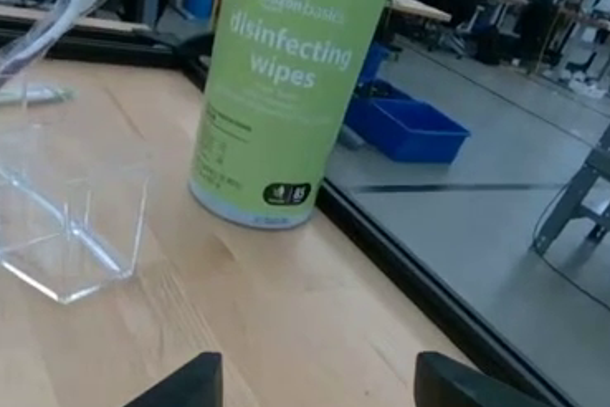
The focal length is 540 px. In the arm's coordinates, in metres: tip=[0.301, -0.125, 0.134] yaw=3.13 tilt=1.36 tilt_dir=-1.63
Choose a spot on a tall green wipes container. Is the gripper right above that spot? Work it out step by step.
Tall green wipes container: pixel (295, 23)
Spot straight below the gripper: below the image
Error right in the image ~ -0.001 m
Error up in the image ~ 0.273 m
Image right, in the arm's axes = (cos(yaw), sin(yaw)) = (cos(3.13), sin(3.13)) = (-1.000, 0.012)
Image up, in the arm's axes = (-sin(yaw), cos(yaw)) = (-0.012, -1.000)
Move = error right * image right + error up * image up = -0.001 * (-1.000, 0.012) + 0.273 * (-0.012, -1.000) = (-0.002, -0.273) m
Goal = tip + move = (0.301, -0.125) + (-0.002, -0.273) = (0.299, -0.398) m
Length of the move = sqrt((-0.002)**2 + (-0.273)**2) = 0.273 m
Lined up (within 0.02 m)? 0.273 >= 0.02, so no
